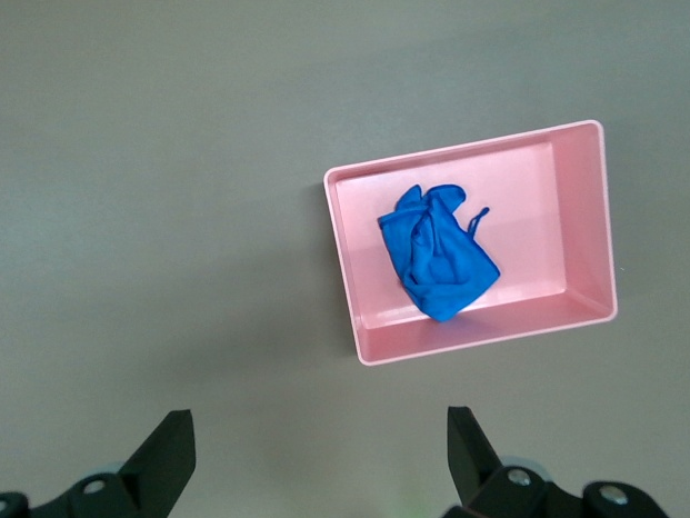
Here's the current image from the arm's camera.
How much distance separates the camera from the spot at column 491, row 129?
0.570 m from the camera.
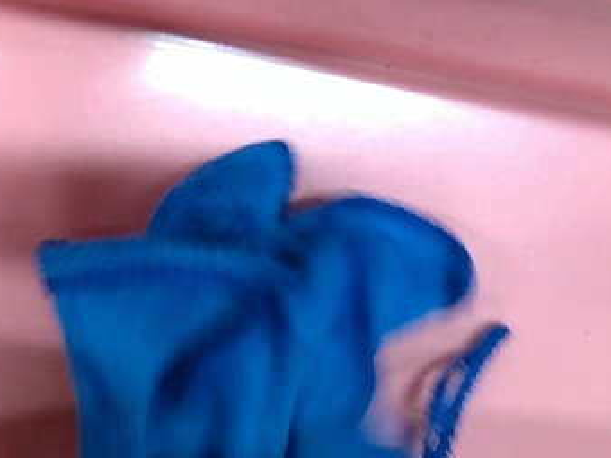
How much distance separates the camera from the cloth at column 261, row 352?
0.169 m from the camera.
